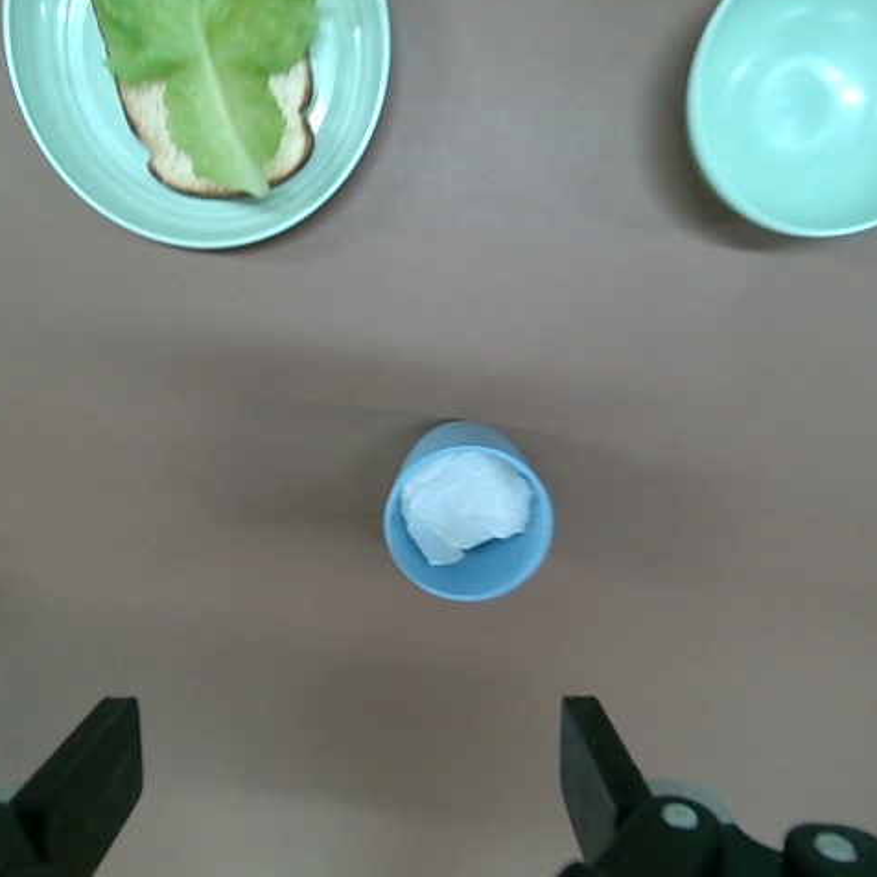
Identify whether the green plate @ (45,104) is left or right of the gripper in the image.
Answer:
Left
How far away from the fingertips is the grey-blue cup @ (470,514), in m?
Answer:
0.224 m
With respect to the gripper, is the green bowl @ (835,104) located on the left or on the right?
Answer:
Right
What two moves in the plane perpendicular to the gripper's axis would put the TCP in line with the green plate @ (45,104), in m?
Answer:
0.179 m to the left / 0.224 m up
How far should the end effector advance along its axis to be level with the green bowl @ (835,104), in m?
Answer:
0.218 m
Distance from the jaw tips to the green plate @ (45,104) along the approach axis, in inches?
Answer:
9.2 in
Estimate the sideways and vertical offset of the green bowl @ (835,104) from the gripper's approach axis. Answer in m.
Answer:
0.234 m to the right / 0.217 m up
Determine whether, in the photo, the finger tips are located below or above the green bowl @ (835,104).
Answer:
Below
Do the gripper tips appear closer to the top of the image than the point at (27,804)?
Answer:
Yes
